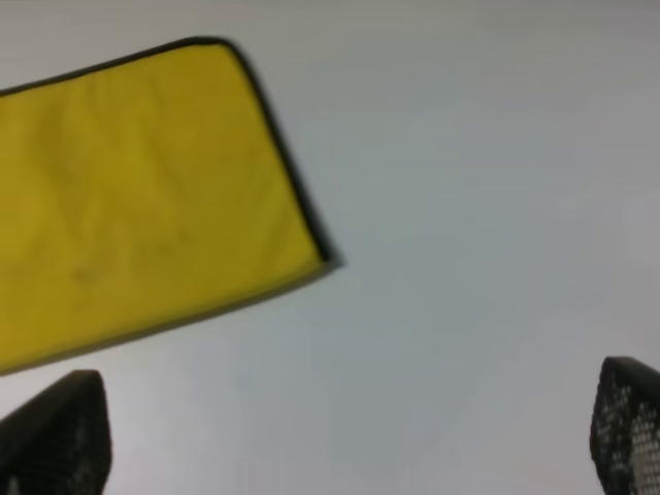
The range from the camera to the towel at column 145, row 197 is 50.3 centimeters.
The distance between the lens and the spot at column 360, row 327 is 44.1 centimeters.
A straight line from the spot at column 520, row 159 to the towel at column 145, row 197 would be 30.6 centimeters long.
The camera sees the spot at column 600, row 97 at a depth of 54.1 centimeters.
